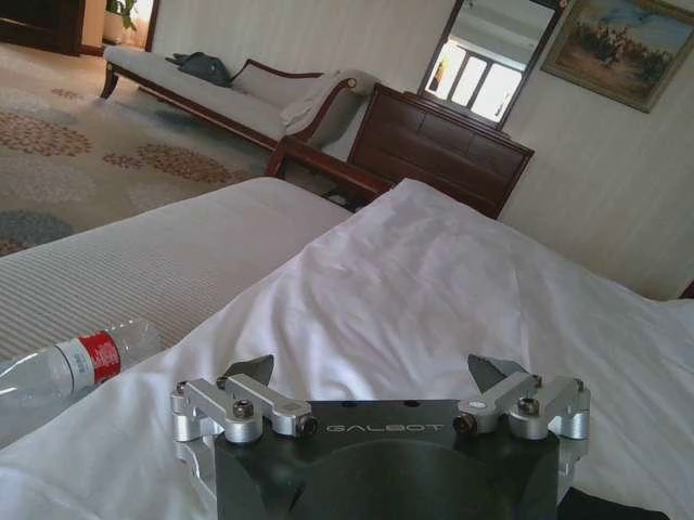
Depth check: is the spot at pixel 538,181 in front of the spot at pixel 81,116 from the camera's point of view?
no

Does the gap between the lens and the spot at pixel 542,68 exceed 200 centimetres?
yes

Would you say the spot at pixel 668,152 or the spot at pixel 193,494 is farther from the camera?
the spot at pixel 668,152

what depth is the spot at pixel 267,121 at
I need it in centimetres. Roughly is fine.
299 centimetres

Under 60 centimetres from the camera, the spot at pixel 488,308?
no

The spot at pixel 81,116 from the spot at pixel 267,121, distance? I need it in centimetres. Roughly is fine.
116 centimetres

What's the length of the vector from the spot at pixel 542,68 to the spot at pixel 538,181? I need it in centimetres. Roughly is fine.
80 centimetres

